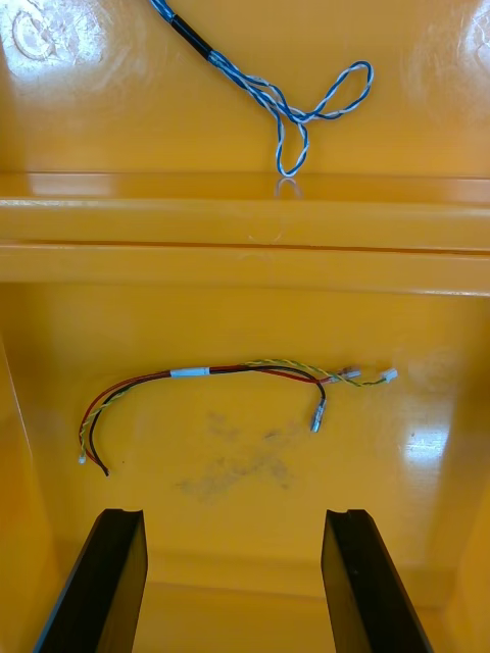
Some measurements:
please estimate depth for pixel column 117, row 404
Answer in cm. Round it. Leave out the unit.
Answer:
25
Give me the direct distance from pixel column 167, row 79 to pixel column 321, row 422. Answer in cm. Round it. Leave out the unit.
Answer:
20
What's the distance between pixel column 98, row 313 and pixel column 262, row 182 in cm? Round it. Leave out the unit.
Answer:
11
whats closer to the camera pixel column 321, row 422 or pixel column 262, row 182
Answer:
pixel column 262, row 182
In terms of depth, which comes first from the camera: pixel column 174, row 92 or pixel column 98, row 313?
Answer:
pixel column 174, row 92
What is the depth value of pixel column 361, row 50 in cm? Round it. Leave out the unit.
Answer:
16
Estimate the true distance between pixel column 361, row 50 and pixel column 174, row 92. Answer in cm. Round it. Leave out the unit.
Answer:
8
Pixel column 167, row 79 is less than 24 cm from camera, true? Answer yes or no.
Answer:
Yes.
